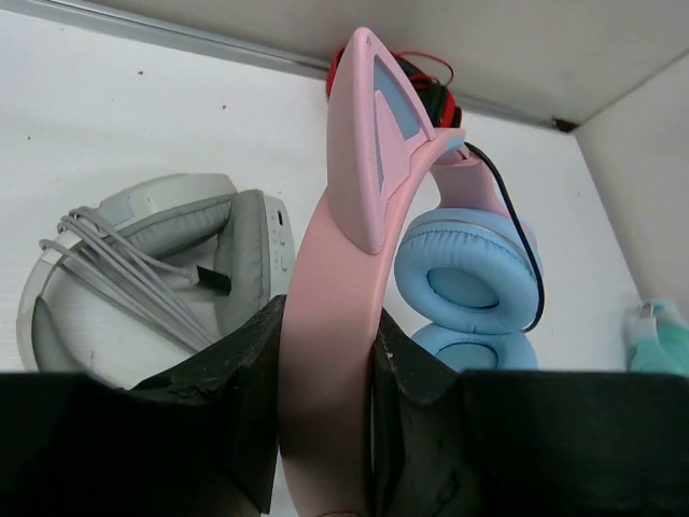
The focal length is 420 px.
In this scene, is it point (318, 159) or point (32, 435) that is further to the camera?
point (318, 159)

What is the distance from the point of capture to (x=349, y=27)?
1.734 ft

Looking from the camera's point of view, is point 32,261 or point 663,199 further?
point 663,199

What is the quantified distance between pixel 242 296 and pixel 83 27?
335 millimetres

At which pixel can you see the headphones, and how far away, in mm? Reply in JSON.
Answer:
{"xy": [465, 282], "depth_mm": 233}

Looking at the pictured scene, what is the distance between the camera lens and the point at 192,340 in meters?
0.305

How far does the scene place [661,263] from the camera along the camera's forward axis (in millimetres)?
689

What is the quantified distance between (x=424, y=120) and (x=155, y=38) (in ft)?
1.416

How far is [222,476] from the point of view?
7.5cm

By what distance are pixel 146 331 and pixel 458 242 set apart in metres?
0.259

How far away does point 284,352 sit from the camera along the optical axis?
116 mm

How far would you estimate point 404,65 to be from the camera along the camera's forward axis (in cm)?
54.6

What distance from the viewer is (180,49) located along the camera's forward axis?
455mm

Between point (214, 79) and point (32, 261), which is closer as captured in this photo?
point (32, 261)

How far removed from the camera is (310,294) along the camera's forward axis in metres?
0.114

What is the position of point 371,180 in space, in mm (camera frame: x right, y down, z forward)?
(7, -20, 104)

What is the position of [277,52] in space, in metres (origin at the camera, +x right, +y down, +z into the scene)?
(-0.084, -0.263, 0.526)

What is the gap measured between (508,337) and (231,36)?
474mm
